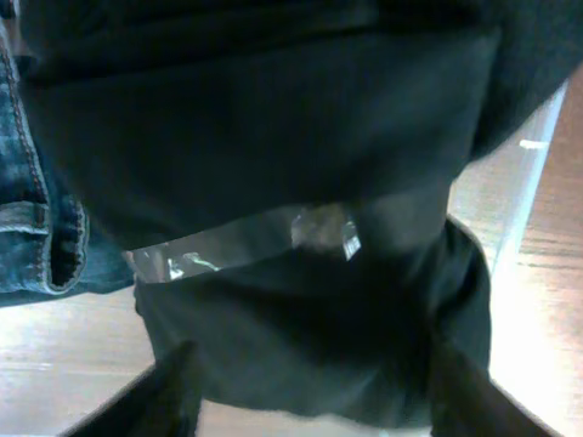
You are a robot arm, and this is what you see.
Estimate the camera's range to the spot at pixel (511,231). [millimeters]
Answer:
287 millimeters
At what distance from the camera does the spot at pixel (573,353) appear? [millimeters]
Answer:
328 millimeters
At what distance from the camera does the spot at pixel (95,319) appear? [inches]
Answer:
11.4 inches
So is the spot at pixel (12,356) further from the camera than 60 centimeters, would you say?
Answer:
no
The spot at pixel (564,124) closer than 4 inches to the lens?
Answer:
no
